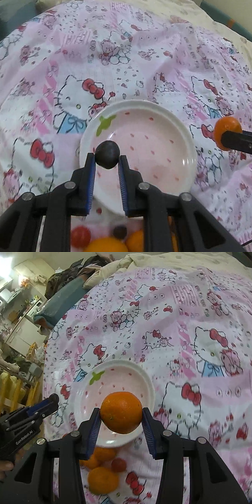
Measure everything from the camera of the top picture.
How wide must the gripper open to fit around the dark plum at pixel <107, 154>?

That'd be about 2.2 cm.

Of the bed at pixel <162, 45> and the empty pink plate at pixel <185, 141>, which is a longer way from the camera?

The bed is the farther one.

